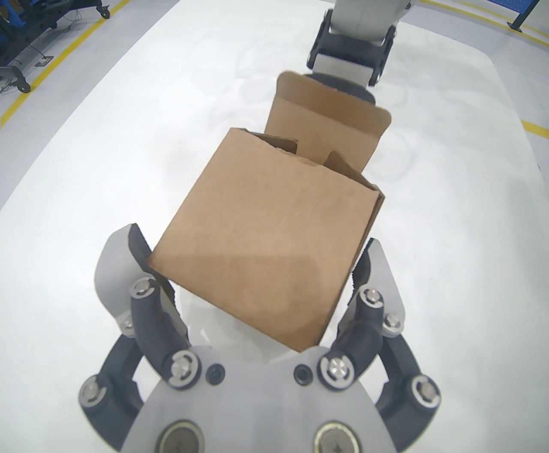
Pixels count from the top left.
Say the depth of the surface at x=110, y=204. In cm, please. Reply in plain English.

The surface at x=110, y=204 appears at a camera distance of 18.3 cm.

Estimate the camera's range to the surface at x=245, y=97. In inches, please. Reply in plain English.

Relative to the camera, the surface at x=245, y=97 sits at a depth of 9.5 in.

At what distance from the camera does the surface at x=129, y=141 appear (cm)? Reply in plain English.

Measured from the camera, the surface at x=129, y=141 is 21.1 cm away.

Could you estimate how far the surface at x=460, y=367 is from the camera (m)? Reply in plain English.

From the lens, the surface at x=460, y=367 is about 0.143 m away.

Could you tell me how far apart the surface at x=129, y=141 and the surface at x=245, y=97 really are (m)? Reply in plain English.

The Euclidean distance from the surface at x=129, y=141 to the surface at x=245, y=97 measures 0.140 m.

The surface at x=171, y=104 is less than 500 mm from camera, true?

Yep.

